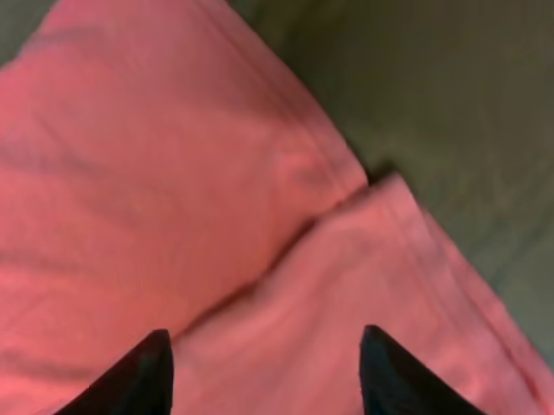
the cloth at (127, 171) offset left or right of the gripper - Left 3 inches
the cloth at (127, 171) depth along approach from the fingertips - 6 inches
